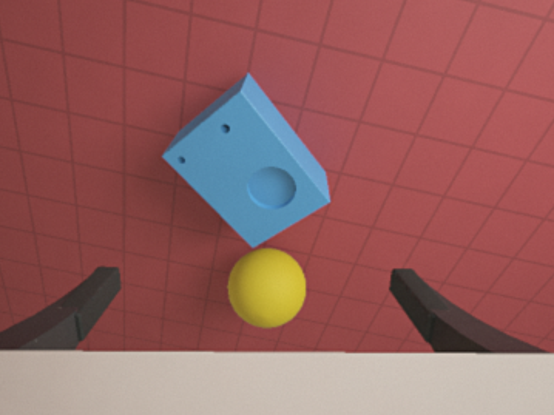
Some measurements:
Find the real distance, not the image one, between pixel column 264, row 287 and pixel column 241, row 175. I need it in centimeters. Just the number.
9.3
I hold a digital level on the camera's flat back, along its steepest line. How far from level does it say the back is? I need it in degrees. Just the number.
32
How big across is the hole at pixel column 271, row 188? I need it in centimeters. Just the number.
3.3
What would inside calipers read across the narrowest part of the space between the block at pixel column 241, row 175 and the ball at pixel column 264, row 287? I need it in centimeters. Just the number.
1.9
